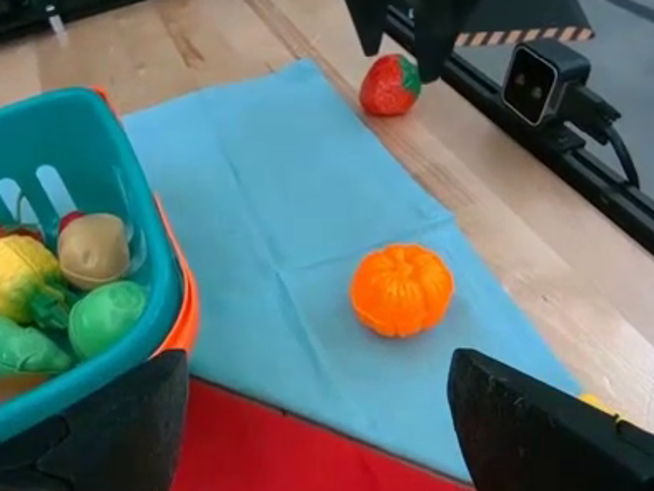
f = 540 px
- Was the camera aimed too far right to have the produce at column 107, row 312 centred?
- Yes
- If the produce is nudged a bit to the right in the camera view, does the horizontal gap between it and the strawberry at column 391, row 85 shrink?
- Yes
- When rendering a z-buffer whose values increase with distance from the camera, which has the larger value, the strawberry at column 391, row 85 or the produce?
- The strawberry
